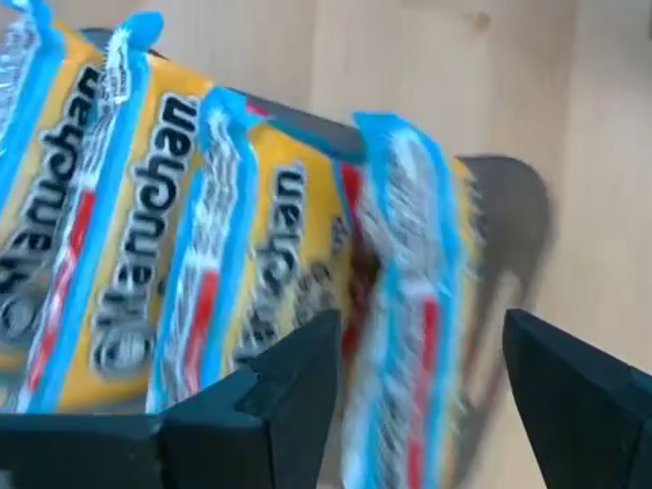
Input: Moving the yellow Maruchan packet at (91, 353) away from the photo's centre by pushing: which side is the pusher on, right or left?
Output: right
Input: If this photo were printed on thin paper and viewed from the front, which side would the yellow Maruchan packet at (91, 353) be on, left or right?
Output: left
